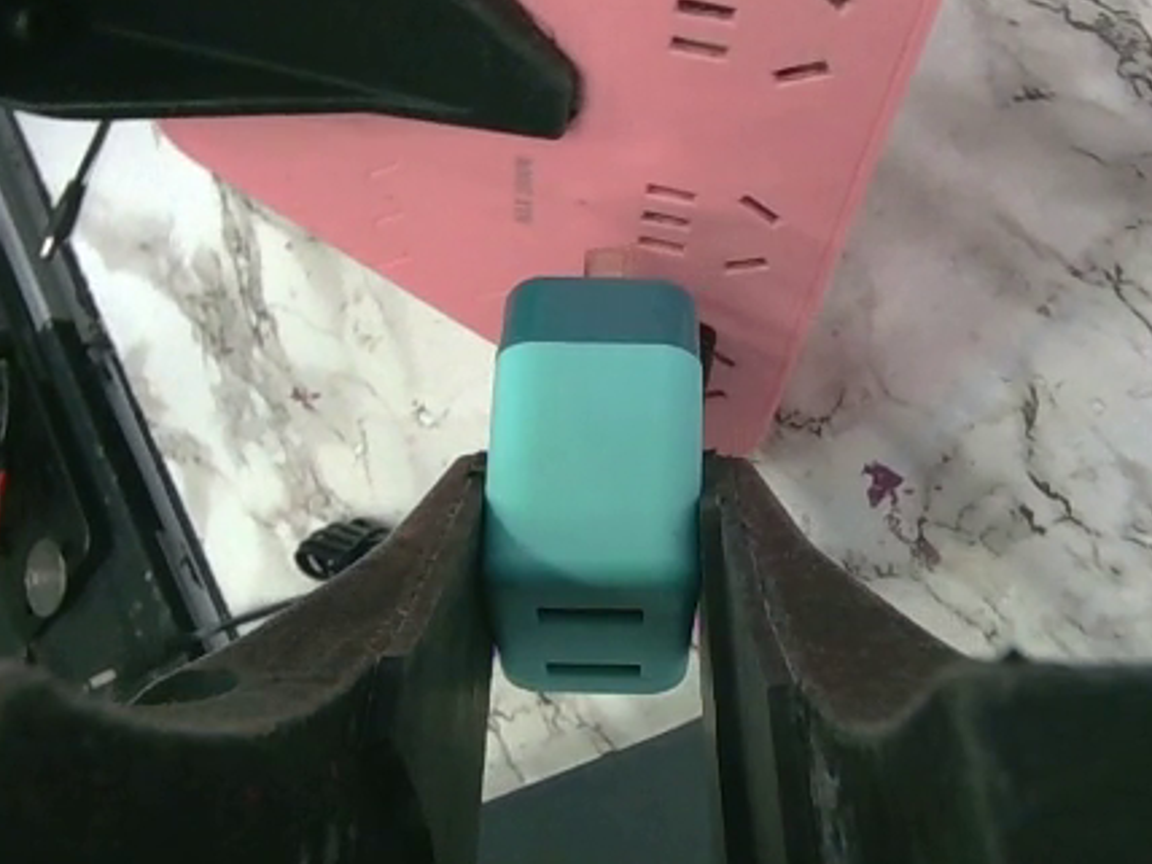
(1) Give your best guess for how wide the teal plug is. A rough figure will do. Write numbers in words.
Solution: Twenty-five millimetres.
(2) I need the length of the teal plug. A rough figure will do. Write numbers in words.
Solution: Fifty-four millimetres.
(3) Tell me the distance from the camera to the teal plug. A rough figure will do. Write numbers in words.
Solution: One hundred twenty-five millimetres.
